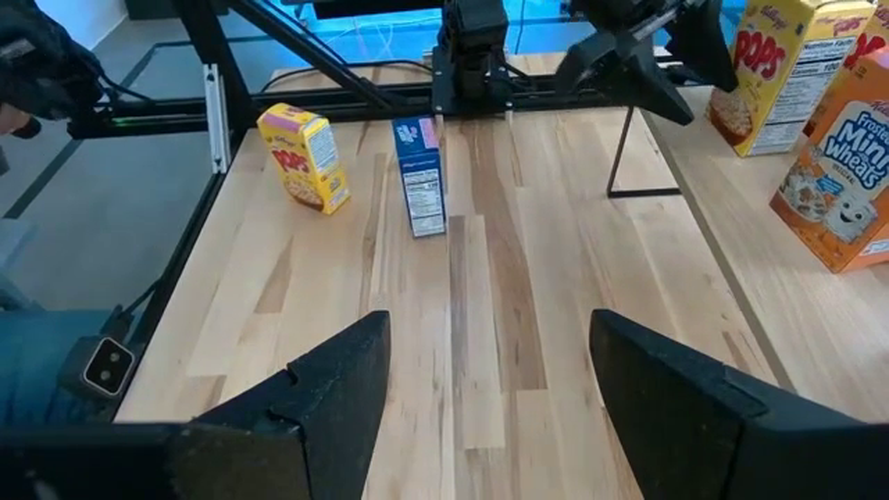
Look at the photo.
> How far is the yellow cereal box @ column 295, row 131 beyond where the jaws currently end, along the gripper axis?
About 408 mm, forward only.
> distance from fingertips to the orange box @ column 831, row 196?
The orange box @ column 831, row 196 is 305 mm away.
> sideways and vertical correction to aim the gripper at the yellow cereal box @ column 295, row 131?
Shift 183 mm to the left and 5 mm up.
> How far is the blue cereal box @ column 418, row 152 in front of your fingers, counting only the direction they point?
Estimated 367 mm.
> What lateral offset separates the blue cereal box @ column 418, row 152 from the gripper's fingertips?
Should be 46 mm to the left.
